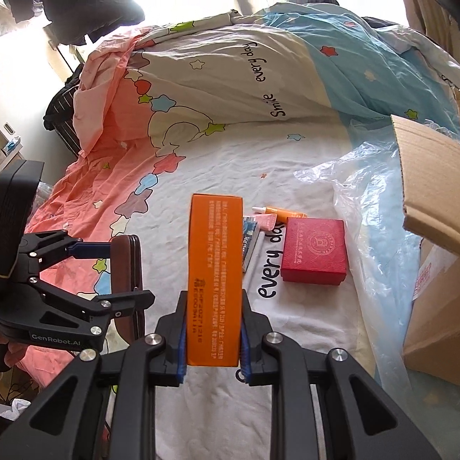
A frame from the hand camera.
**Question:** If the red box near x=314, y=257 swapped spots with whatever lies at the centre of the frame, would the centre item head right or left?
**Answer:** right

**Question:** Which side edge of the frame is the red box near x=314, y=257 closest to: left or right?
**Answer:** right

